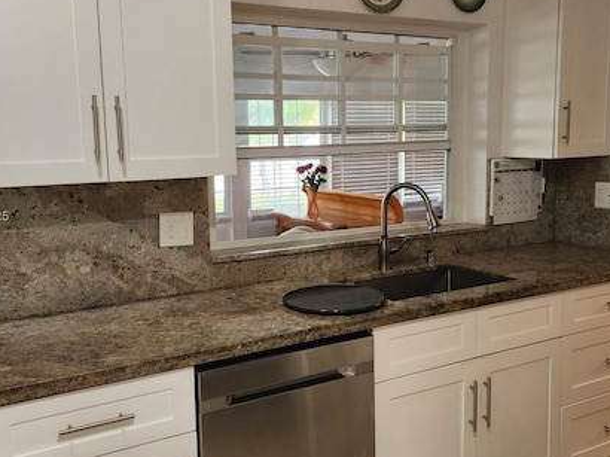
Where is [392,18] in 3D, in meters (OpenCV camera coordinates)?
(0.37, -0.90, 2.58)

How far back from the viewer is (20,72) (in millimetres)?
1598

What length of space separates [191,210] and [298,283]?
1.67 feet

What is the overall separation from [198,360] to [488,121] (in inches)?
75.7

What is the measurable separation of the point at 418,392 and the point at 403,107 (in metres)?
1.38

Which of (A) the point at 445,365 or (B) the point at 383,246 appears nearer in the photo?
(A) the point at 445,365

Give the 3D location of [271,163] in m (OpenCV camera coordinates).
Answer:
(-0.16, -0.31, 2.83)

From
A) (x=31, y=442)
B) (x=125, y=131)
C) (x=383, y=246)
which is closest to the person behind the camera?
(x=31, y=442)

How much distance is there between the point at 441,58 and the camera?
293 cm

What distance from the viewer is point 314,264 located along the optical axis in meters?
2.49

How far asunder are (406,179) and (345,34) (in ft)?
2.57

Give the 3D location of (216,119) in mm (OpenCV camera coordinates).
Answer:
(-279, -343, 1886)

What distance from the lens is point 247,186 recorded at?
2.80m

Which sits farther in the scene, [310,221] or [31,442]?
[310,221]

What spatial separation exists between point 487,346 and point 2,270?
168 cm

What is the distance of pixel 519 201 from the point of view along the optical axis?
302cm

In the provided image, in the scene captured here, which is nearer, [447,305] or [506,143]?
[447,305]

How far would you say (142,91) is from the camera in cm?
176

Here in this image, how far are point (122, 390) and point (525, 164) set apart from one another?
2.27 m

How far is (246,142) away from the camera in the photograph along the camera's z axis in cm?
247

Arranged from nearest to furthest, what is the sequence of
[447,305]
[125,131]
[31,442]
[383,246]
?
[31,442], [125,131], [447,305], [383,246]

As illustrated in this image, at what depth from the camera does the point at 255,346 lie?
1704 millimetres

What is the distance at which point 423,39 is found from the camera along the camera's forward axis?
9.42 ft
